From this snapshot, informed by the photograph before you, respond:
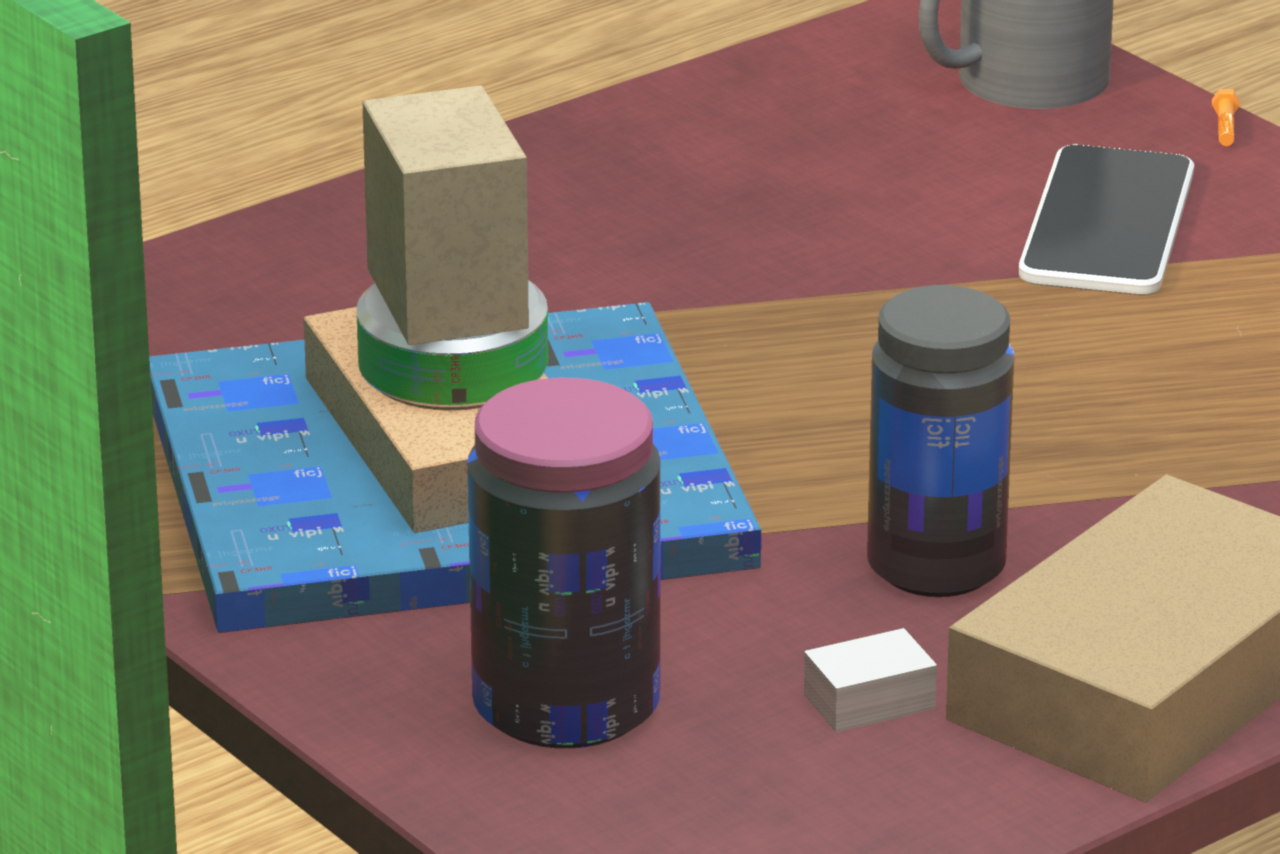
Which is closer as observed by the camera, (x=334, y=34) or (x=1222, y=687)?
(x=1222, y=687)

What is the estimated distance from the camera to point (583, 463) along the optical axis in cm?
199.9

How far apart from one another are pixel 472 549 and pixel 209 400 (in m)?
0.276

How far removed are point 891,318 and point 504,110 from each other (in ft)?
6.455

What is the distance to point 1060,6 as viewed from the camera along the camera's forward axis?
2.569 metres

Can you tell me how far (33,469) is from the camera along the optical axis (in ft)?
5.352

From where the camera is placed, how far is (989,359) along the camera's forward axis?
6.949 feet

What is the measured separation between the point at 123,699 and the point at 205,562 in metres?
0.526

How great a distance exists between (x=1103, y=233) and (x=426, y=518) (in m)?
0.446

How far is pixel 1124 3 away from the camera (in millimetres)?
4252

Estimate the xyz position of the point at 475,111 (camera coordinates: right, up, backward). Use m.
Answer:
(-0.072, 0.138, -2.194)

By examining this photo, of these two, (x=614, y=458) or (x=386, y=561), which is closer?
(x=614, y=458)

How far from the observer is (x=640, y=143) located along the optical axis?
256.2cm

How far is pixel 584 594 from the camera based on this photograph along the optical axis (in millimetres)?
2025

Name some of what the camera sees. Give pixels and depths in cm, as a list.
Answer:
- jar [940, 441]: 212.7 cm

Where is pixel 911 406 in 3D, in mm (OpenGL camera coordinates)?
(115, 9, -2123)

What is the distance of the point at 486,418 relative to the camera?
202.9cm

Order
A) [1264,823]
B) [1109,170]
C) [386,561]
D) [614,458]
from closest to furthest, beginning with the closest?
[614,458] → [386,561] → [1109,170] → [1264,823]
